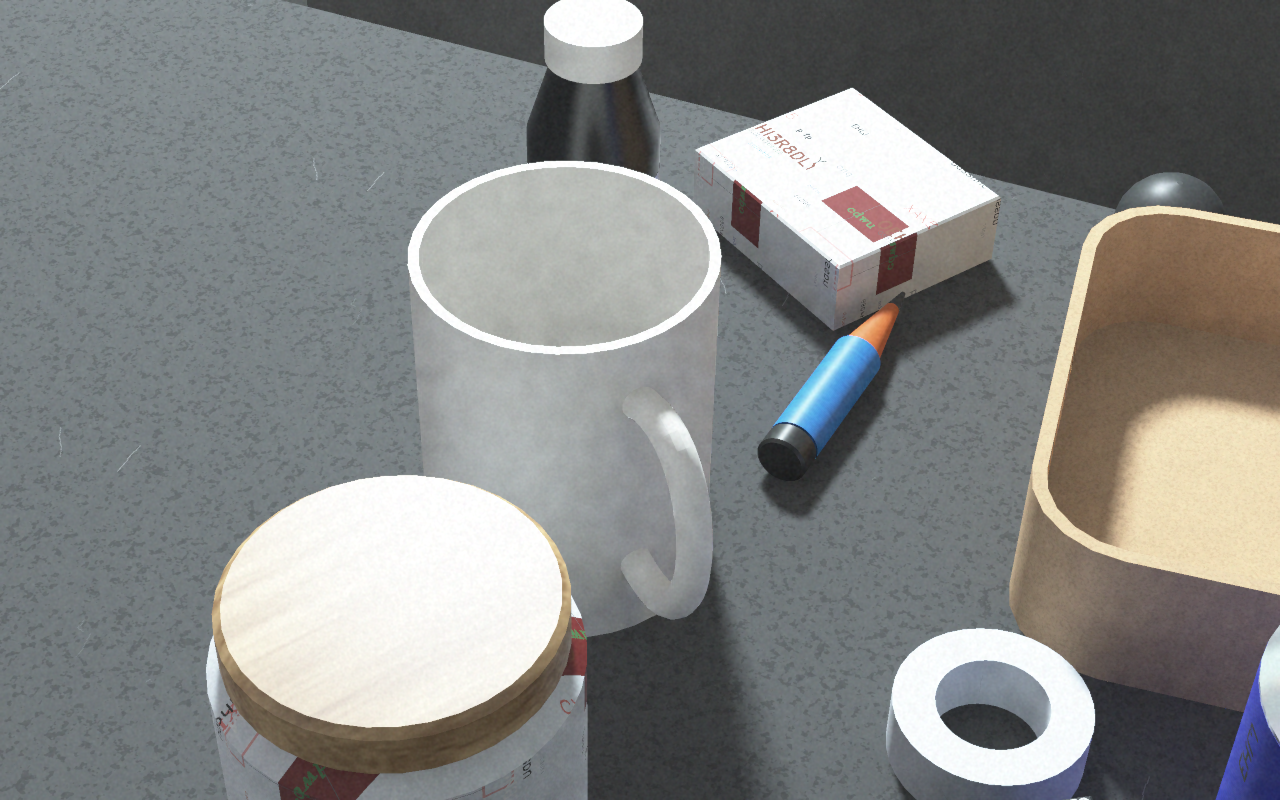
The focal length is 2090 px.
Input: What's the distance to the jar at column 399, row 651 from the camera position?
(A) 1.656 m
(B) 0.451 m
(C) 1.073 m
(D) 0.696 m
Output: B
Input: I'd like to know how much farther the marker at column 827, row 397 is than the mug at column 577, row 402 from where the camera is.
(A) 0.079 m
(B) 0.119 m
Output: B
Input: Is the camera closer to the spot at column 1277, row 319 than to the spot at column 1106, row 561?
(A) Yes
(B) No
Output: B
